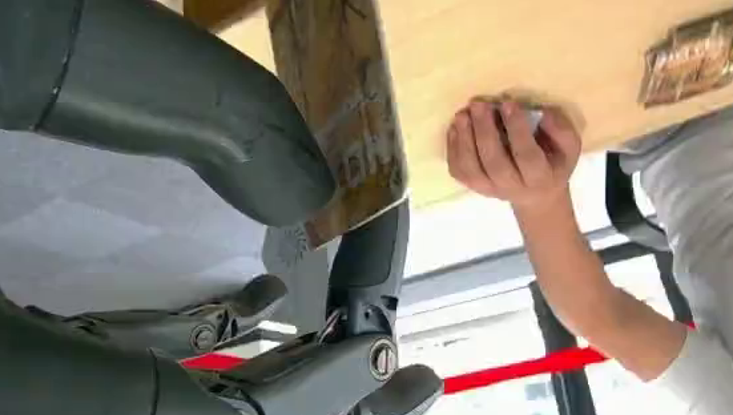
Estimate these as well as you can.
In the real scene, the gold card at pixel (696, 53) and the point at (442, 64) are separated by 201 mm, point to point.
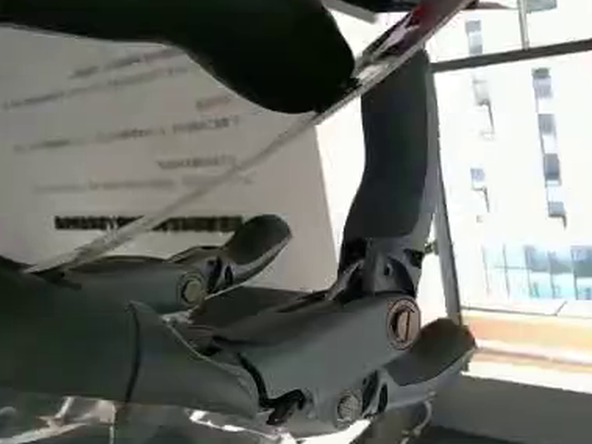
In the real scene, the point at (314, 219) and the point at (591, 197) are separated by 1596 mm, point to point.
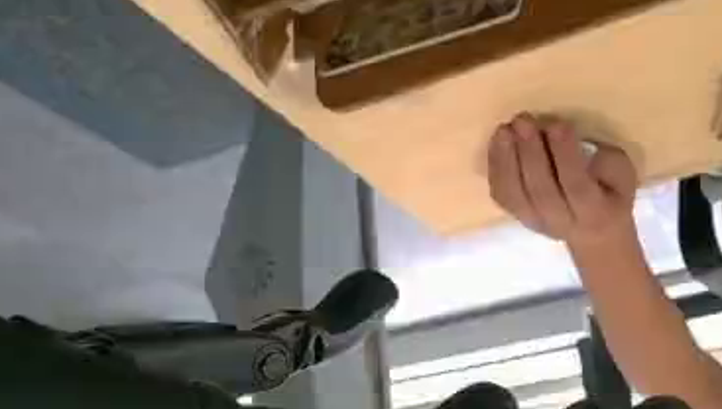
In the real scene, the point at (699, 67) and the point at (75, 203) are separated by 2214 mm, point to point.
